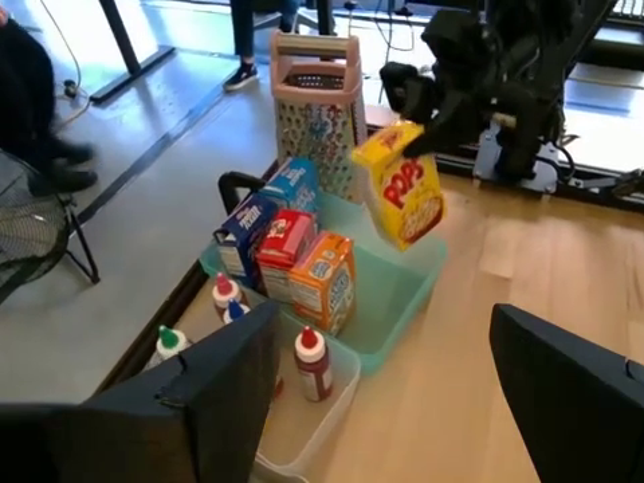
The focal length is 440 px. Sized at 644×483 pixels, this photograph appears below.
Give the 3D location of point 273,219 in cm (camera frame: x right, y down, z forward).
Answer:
(-5.5, -2.5, 49.5)

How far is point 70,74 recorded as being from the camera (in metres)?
2.970

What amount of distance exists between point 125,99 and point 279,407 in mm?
2769

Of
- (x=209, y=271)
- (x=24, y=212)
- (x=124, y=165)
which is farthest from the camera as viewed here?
(x=124, y=165)

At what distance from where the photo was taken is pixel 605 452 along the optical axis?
0.063 m

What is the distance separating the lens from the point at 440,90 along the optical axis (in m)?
0.450

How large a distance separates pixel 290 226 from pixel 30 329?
60.44 inches

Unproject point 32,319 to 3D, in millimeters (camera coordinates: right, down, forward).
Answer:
(-1049, 286, 1619)

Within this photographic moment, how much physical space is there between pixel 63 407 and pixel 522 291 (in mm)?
586

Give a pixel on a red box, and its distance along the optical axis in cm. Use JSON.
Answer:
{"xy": [285, 242], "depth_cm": 45.8}

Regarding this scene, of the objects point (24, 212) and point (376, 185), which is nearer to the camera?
point (376, 185)

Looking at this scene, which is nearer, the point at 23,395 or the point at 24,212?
the point at 23,395

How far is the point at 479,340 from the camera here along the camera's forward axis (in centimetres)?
50.5

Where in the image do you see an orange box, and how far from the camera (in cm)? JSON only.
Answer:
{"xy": [324, 279], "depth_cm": 42.5}

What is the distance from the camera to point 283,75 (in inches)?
22.31

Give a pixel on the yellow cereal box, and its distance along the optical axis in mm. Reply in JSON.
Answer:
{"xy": [401, 201], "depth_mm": 441}

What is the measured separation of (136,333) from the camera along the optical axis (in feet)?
5.090

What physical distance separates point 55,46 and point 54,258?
95.63 inches

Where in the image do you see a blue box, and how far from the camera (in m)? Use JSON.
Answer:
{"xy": [263, 213], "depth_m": 0.497}

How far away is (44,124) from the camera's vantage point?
1.964 metres

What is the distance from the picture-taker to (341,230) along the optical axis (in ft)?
2.090

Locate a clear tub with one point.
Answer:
(313, 423)

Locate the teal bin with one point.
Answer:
(401,302)
